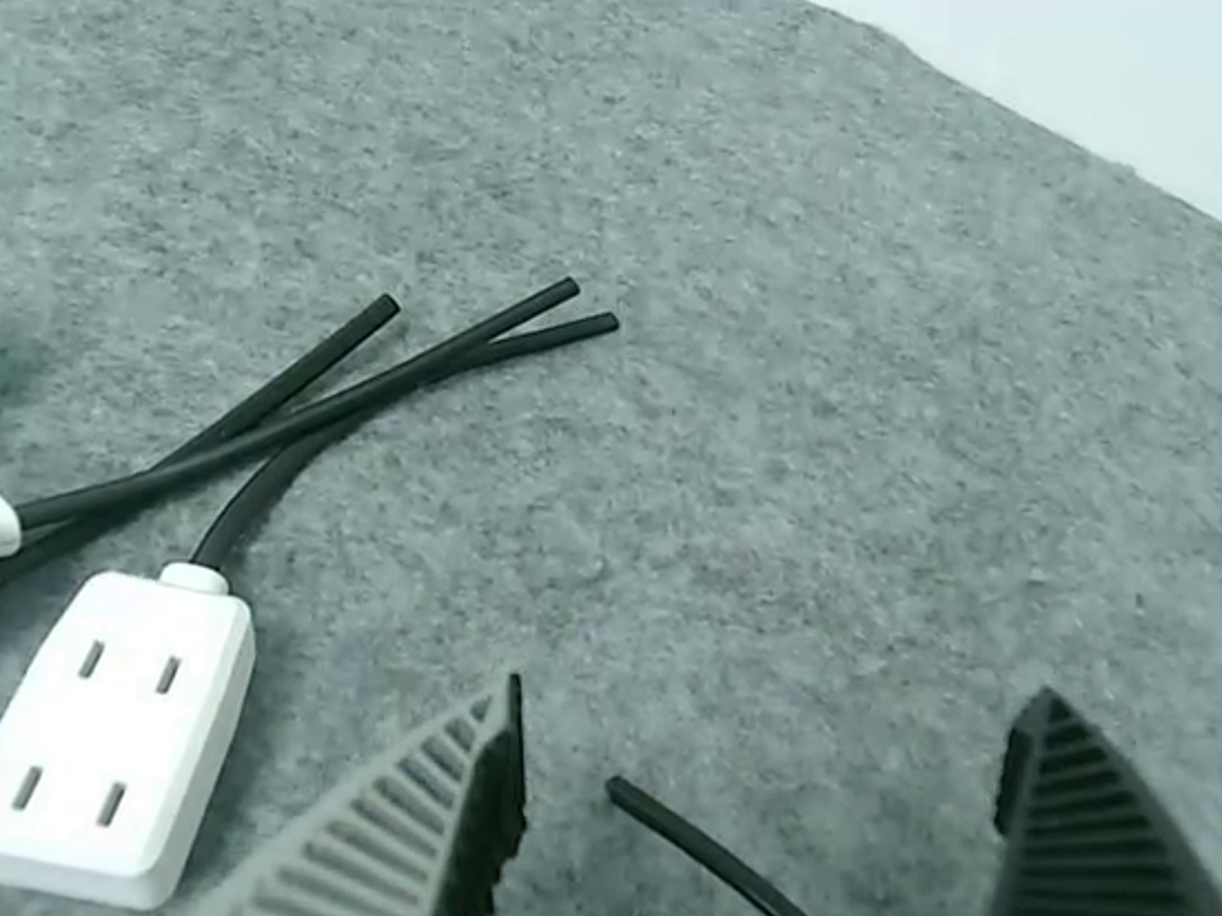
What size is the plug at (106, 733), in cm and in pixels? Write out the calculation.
Real span: about 4.9 cm
Opposite edges: (48, 892), (168, 565)
Span in the image = sqrt((168 - 48)^2 + (892 - 565)^2) = 348 px
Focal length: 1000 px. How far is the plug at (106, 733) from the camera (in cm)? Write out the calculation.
Distance from the camera = focal length * real span / span in the image = 1000 * 4.9 / 348 = 14.1 cm
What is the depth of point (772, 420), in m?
0.218
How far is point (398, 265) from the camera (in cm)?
21.4
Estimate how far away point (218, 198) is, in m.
0.210
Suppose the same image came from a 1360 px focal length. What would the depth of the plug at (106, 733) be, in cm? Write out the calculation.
Distance from the camera = focal length * real span / span in the image = 1360 * 4.9 / 348 = 19.1 cm
